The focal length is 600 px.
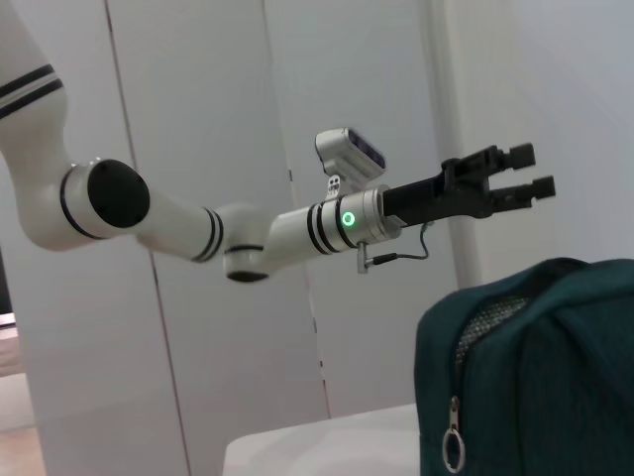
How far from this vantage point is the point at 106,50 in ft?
5.133

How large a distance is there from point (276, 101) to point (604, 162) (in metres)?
0.955

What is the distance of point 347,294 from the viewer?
64.22 inches

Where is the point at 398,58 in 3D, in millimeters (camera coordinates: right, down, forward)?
(192, -466, 1544)

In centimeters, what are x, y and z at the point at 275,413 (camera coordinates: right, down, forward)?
(-13.4, 48.4, 168.4)

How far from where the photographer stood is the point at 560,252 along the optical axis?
1030 mm

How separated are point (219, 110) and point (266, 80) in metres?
0.149

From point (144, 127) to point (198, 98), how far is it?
162 millimetres

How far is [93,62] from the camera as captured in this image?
1566 mm

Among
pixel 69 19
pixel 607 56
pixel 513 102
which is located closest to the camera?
pixel 607 56

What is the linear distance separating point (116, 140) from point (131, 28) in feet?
0.949

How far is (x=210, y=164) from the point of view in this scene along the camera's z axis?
1610mm

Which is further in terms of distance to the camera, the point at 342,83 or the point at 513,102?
the point at 342,83

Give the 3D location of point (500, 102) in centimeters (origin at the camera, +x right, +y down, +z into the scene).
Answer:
(34.2, -26.6, 116.8)

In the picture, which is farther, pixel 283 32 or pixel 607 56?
pixel 283 32

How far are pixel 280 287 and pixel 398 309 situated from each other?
0.327m

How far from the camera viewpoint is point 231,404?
1.673 metres

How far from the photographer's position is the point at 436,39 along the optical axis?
59.69 inches

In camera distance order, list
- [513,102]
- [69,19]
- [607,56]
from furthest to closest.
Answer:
[69,19], [513,102], [607,56]

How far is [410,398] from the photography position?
1649 millimetres

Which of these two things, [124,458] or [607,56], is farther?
[124,458]

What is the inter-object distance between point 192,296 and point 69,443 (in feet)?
1.693

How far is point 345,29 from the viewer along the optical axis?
1.540 metres
